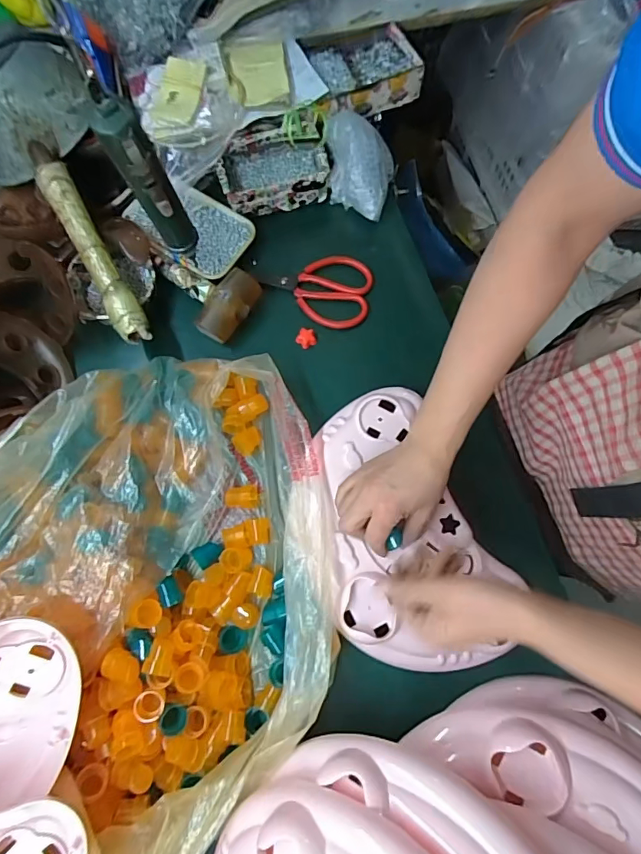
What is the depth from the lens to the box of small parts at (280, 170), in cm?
65.4
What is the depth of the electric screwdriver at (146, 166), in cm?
48.0
